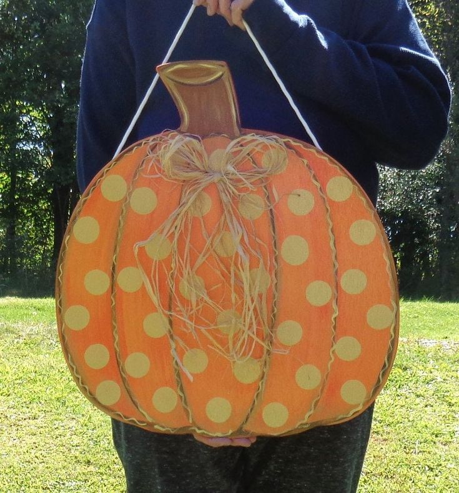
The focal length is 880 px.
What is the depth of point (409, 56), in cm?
126.7
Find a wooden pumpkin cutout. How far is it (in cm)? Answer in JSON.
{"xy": [225, 279], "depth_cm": 118.1}
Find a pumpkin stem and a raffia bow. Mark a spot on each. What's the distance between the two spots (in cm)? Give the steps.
Pumpkin stem: at (203, 97), depth ≈ 118.3 cm
Raffia bow: at (231, 226), depth ≈ 117.2 cm
Offset across the image ≈ 17.9 cm
Depth offset = 118.3 − 117.2 = 1.1 cm
Distance = √(offset across the image² + depth offset²) = √(17.9² + 1.1²) = 17.9 cm
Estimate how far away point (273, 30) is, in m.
1.185
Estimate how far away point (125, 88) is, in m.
1.414
